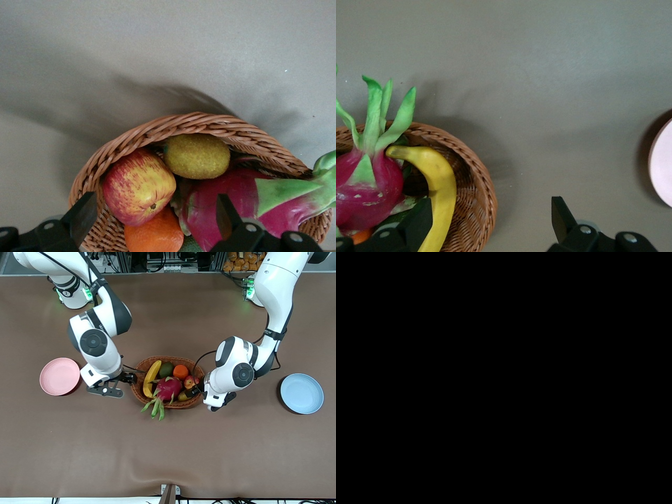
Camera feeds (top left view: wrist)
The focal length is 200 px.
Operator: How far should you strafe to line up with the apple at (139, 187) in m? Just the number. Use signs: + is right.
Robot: -0.016
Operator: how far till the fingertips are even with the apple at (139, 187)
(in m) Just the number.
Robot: 0.014
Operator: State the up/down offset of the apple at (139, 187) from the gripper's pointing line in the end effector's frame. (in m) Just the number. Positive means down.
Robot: -0.010
